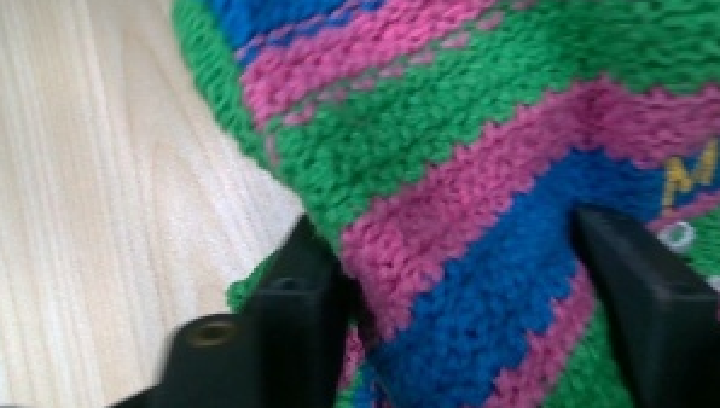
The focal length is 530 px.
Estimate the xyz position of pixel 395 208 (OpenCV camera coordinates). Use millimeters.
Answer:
(5, 1, 77)

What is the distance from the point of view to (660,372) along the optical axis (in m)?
0.066

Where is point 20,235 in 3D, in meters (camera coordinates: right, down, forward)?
(-0.098, 0.009, 0.161)

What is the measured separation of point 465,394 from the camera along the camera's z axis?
75 mm

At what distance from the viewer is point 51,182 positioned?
0.163 meters

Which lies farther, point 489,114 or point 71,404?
point 71,404

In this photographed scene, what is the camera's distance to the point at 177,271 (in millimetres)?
143

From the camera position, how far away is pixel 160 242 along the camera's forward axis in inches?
5.76

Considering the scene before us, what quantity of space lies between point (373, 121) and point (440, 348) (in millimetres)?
35

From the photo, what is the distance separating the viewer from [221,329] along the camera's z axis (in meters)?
0.069

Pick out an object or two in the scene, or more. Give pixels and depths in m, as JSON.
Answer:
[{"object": "knit", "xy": [527, 71], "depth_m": 0.078}]

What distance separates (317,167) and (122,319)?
95 millimetres

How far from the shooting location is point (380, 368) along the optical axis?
0.269 feet

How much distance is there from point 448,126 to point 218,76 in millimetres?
35

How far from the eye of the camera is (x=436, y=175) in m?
0.077

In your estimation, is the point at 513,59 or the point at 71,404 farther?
the point at 71,404
